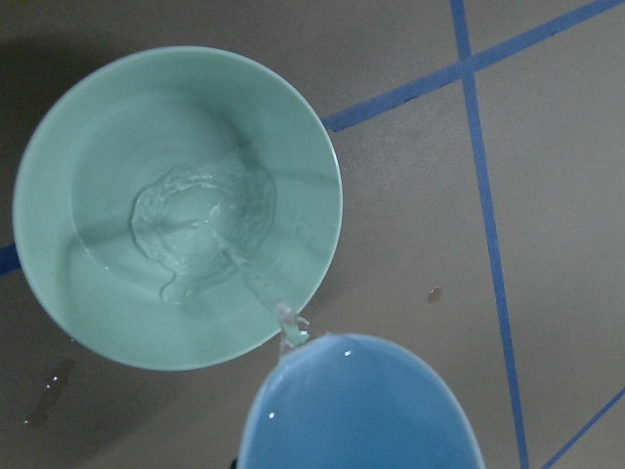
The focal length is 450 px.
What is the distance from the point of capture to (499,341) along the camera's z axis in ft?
1.139

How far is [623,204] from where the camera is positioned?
38.8cm

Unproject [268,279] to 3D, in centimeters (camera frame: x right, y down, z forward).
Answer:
(-2.1, 2.2, 21.1)

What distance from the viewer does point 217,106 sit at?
193mm

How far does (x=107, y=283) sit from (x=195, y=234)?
1.70 inches

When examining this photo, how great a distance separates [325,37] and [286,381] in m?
0.164

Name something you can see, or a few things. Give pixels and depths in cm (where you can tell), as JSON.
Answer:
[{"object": "cup", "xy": [361, 410]}, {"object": "bowl", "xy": [99, 127], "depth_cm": 17.7}]

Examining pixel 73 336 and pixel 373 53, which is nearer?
pixel 73 336

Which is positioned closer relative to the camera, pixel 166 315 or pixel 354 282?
pixel 166 315

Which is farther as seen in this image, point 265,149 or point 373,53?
point 373,53

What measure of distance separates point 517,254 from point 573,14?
0.170 m

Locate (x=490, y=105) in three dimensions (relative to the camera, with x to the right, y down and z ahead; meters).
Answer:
(0.114, -0.082, 0.287)

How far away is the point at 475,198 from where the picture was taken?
0.300 metres

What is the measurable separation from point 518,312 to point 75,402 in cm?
30.5

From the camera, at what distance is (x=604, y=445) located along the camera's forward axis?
0.479 m

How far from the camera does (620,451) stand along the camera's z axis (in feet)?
1.654

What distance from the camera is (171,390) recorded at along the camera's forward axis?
22.5 cm

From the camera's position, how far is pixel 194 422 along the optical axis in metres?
0.236
